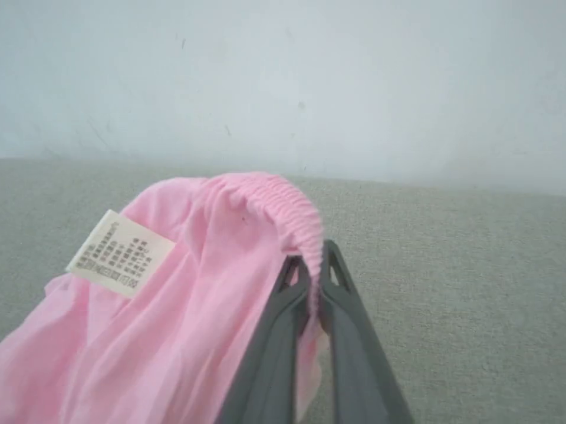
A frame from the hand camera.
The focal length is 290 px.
Camera-to-point at <195, 119> range in centimetres? Format: JSON

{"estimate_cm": 47.6}

At what distance from the camera does the point at <375, 308> appear in centimetres? Format: JSON

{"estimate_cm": 21.9}

The point at <545, 155> — depth in centimetres? Format: JSON

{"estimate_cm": 35.9}

Give the range difference of the point at <440, 147> relative to the point at <489, 92>. Answer in centimetres. Format: JSON

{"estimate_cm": 7.1}

Is the point at <407, 318> nearer the camera than the point at <93, 89> is? Format: JSON

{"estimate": true}

